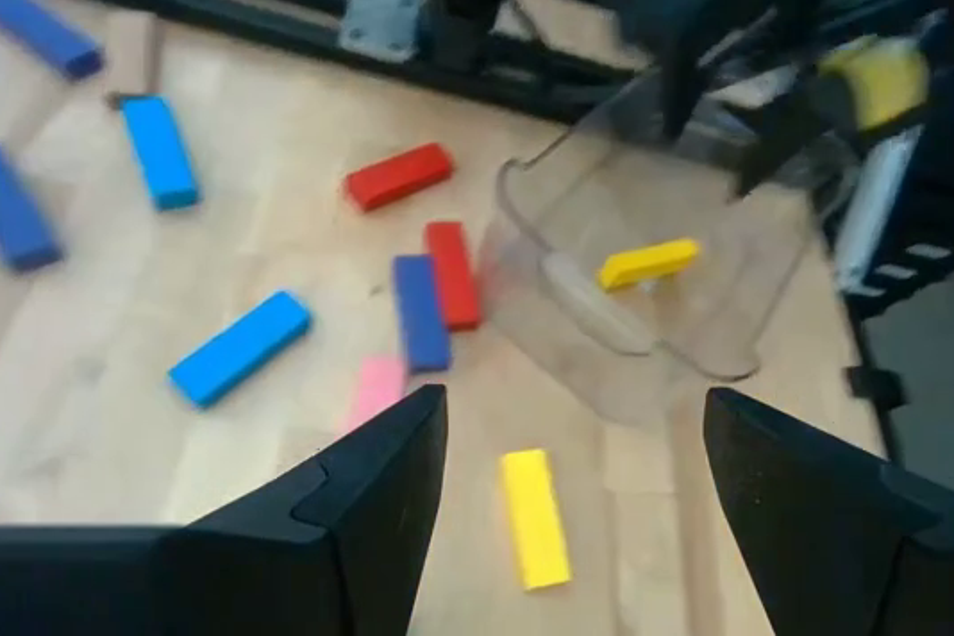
**Which way should the wrist camera pan, right or left, to push the blue brick at (156, 142) out of the image soonest?**
right

**If the blue brick at (156, 142) were pushed sideways toward the image's middle, would it go right or left?**
right

**With pixel rows counted downward from the top edge, which has the smaller row number, the blue brick at (156, 142) or the yellow block at (538, 531)?**
the blue brick

